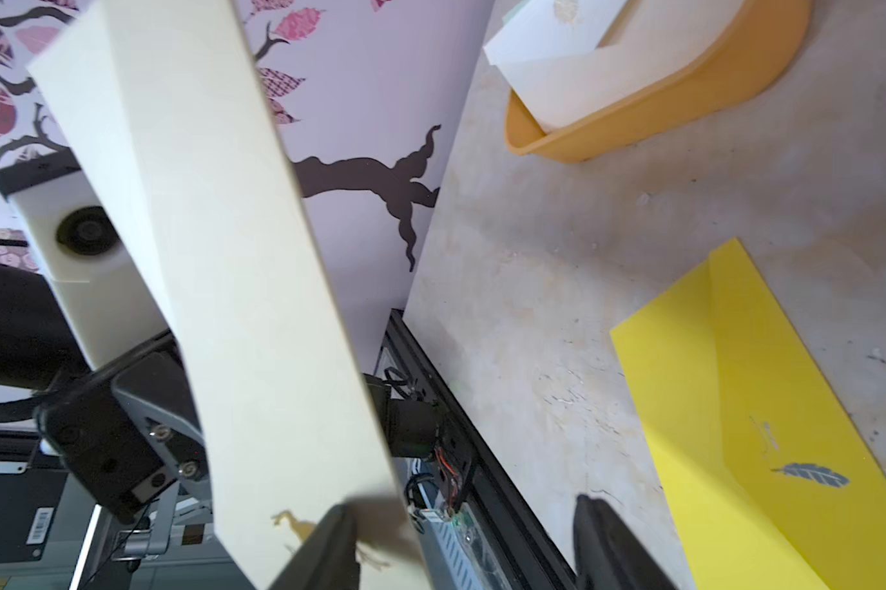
<question>Scanning the photo from right to left, which object comes up first: the yellow envelope at (827,589) or the cream envelope at (642,0)?
[A] the cream envelope [B] the yellow envelope</question>
<answer>[B] the yellow envelope</answer>
<question>Suppose the planner mirrors the frame horizontally. Which side, right or left, holds the cream envelope at (642,0)?
[A] left [B] right</question>
<answer>[A] left</answer>
<question>To look directly at the yellow envelope at (827,589), should a person facing the camera head-on turn right or left?
[A] right [B] left</question>
<answer>[B] left</answer>
